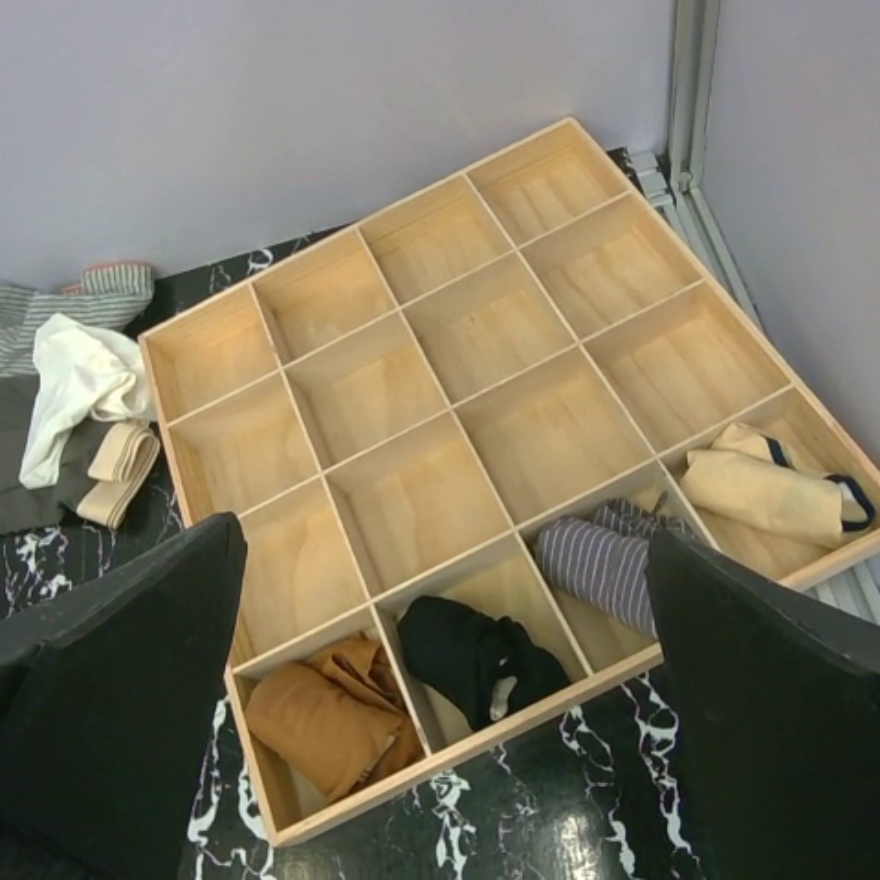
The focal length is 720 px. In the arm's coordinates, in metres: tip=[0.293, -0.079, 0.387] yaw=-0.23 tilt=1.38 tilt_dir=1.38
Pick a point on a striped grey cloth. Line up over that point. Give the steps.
Striped grey cloth: pixel (594, 560)
Going straight down, the gripper lands at: (566, 744)
Error right in the picture ≈ 0.031 m
Error up in the picture ≈ 0.104 m
Picture right, in the arm's axes = (cos(yaw), sin(yaw)) = (cos(-0.23), sin(-0.23)) = (0.974, -0.228)
Picture up, in the arm's axes = (-sin(yaw), cos(yaw)) = (0.228, 0.974)
Move = error right × picture right + error up × picture up = 0.031 × (0.974, -0.228) + 0.104 × (0.228, 0.974) = (0.054, 0.094) m
Goal = tip + move = (0.293, -0.079) + (0.054, 0.094) = (0.347, 0.015) m
Distance to move = √(0.054² + 0.094²) = 0.108 m
Lined up to begin with (within 0.02 m)? 0.108 ≥ 0.02, so no
